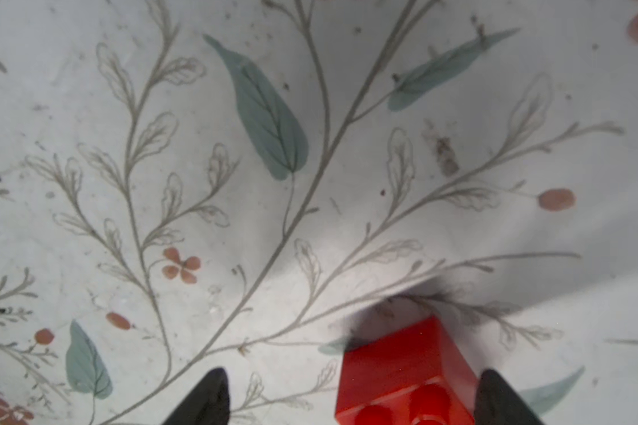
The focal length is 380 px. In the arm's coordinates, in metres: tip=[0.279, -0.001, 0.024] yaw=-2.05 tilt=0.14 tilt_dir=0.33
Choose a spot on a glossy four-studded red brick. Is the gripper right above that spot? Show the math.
Glossy four-studded red brick: pixel (409, 405)
Spot straight below the gripper: (361, 362)
Offset right in the picture: about 0.013 m
Offset up in the picture: about -0.002 m
Picture right, in the arm's axes = (cos(yaw), sin(yaw)) = (cos(-2.05), sin(-2.05)) = (-0.461, -0.887)
Picture up, in the arm's axes = (-sin(yaw), cos(yaw)) = (0.887, -0.461)
Move = offset right * picture right + offset up * picture up = 0.013 * (-0.461, -0.887) + (-0.002) * (0.887, -0.461) = (-0.008, -0.011) m
Goal = tip + move = (0.279, -0.001) + (-0.008, -0.011) = (0.271, -0.012) m
Distance to move = sqrt((-0.008)^2 + (-0.011)^2) = 0.014 m
Lined up (within 0.02 m)? 0.014 < 0.02, so yes
